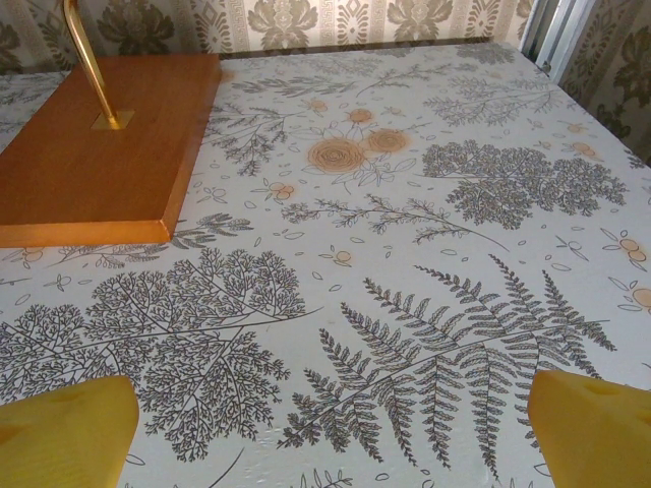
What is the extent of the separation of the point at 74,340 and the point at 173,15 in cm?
32.7

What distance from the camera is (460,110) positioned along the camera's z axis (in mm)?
324

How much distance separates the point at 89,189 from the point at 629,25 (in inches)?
18.04

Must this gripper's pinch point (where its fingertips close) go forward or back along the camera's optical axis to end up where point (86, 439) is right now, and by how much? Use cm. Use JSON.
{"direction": "back", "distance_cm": 1.7}

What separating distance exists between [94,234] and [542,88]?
1.210ft

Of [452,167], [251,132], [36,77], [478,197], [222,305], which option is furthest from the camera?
[36,77]

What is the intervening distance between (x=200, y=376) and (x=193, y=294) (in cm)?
4.5

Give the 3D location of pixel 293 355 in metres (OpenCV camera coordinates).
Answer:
(-0.016, 0.051, 0.180)

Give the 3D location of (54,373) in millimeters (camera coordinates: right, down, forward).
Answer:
(-121, 58, 174)

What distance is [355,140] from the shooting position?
0.960 ft

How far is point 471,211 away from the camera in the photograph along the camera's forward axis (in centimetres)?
24.3

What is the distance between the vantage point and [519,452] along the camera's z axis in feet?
0.504

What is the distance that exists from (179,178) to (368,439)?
180 millimetres

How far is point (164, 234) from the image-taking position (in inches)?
8.72

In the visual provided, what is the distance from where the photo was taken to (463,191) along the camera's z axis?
25.6cm

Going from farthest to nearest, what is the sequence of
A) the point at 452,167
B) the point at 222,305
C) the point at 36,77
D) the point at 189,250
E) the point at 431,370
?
the point at 36,77 → the point at 452,167 → the point at 189,250 → the point at 222,305 → the point at 431,370

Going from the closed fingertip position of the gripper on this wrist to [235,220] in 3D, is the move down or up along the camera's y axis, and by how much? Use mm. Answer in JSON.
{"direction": "up", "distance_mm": 50}

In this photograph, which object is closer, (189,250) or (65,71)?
(189,250)

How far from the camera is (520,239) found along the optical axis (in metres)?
0.229

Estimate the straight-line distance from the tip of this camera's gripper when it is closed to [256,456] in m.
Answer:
0.080

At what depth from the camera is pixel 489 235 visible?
23.1 centimetres

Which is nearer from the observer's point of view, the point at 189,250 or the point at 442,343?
the point at 442,343

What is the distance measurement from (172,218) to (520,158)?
0.237 metres

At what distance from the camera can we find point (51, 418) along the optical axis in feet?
0.232

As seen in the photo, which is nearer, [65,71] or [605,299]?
[605,299]

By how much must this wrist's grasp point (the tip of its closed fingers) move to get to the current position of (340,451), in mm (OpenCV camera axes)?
(3, 45, 60)

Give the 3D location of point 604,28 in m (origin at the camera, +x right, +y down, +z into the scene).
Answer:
(0.266, -0.207, 0.378)
